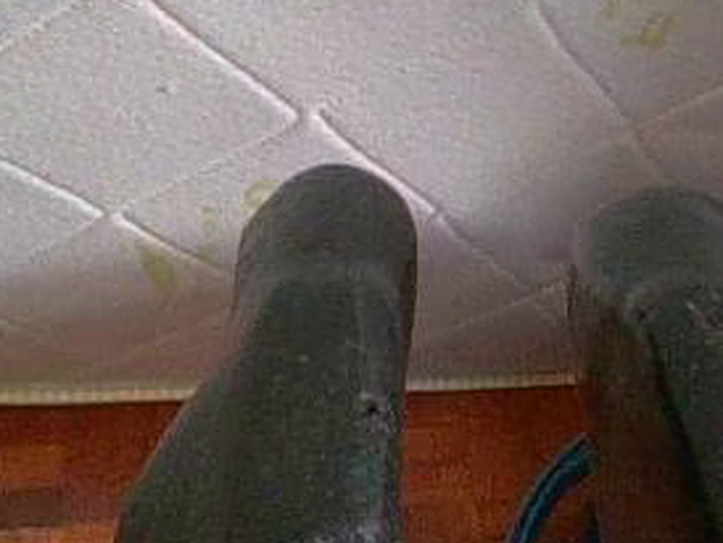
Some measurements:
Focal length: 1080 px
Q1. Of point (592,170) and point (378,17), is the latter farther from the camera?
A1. no

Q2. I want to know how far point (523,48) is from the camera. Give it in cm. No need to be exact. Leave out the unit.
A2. 41

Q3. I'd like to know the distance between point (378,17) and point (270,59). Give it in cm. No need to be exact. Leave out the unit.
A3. 5

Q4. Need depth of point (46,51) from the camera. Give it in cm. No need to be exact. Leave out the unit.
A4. 38

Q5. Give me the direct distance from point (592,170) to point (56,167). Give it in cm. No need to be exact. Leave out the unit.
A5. 24

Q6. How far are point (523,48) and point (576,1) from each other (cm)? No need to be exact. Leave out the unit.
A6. 3

